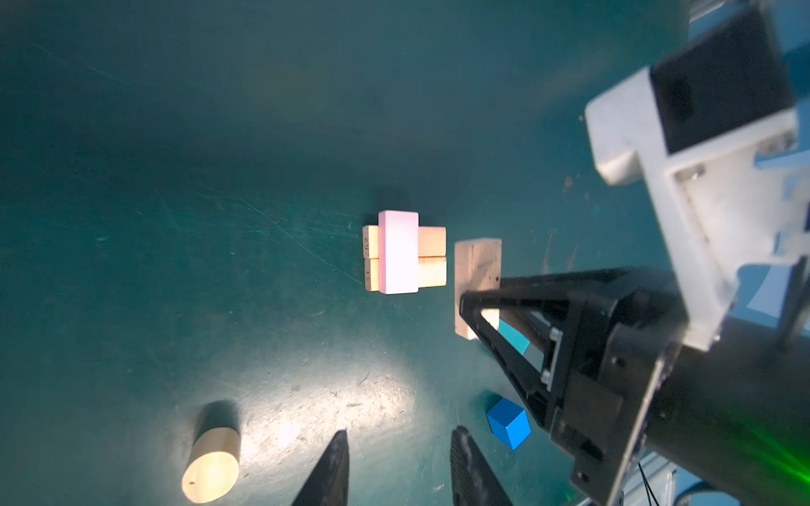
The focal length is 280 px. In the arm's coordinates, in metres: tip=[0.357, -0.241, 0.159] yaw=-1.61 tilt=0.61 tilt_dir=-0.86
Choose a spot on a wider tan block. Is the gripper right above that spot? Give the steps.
Wider tan block: pixel (476, 254)
Where the gripper would land: (312, 332)
Error right in the image ≈ 0.075 m
Error up in the image ≈ 0.057 m
Image right, in the arm's axes = (cos(yaw), sin(yaw)) = (cos(-1.61), sin(-1.61)) = (-0.039, -0.999)
Image up, in the arm's axes = (-sin(yaw), cos(yaw)) = (0.999, -0.039)
Move = error right × image right + error up × image up = 0.075 × (-0.039, -0.999) + 0.057 × (0.999, -0.039) = (0.054, -0.077) m
New position = tip + move = (0.357, -0.241) + (0.054, -0.077) = (0.411, -0.318) m
Distance to move = √(0.054² + (-0.077)²) = 0.094 m
Lined up (within 0.02 m)? 0.094 ≥ 0.02, so no
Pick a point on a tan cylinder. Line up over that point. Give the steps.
Tan cylinder: pixel (212, 469)
Where the gripper would land: (312, 332)
Error right in the image ≈ -0.067 m
Error up in the image ≈ -0.066 m
Image right, in the arm's axes = (cos(yaw), sin(yaw)) = (cos(-1.61), sin(-1.61)) = (-0.039, -0.999)
Image up, in the arm's axes = (-sin(yaw), cos(yaw)) = (0.999, -0.039)
Move = error right × image right + error up × image up = -0.067 × (-0.039, -0.999) + (-0.066) × (0.999, -0.039) = (-0.063, 0.070) m
New position = tip + move = (0.357, -0.241) + (-0.063, 0.070) = (0.294, -0.171) m
Distance to move = √((-0.063)² + 0.070²) = 0.094 m
Lined up before moving (within 0.02 m)? 0.094 ≥ 0.02, so no
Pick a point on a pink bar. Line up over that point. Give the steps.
Pink bar: pixel (398, 222)
Where the gripper would land: (312, 332)
Error right in the image ≈ 0.060 m
Error up in the image ≈ 0.080 m
Image right, in the arm's axes = (cos(yaw), sin(yaw)) = (cos(-1.61), sin(-1.61)) = (-0.039, -0.999)
Image up, in the arm's axes = (-sin(yaw), cos(yaw)) = (0.999, -0.039)
Move = error right × image right + error up × image up = 0.060 × (-0.039, -0.999) + 0.080 × (0.999, -0.039) = (0.078, -0.063) m
New position = tip + move = (0.357, -0.241) + (0.078, -0.063) = (0.435, -0.304) m
Distance to move = √(0.078² + (-0.063)²) = 0.100 m
Lined up before moving (within 0.02 m)? 0.100 ≥ 0.02, so no
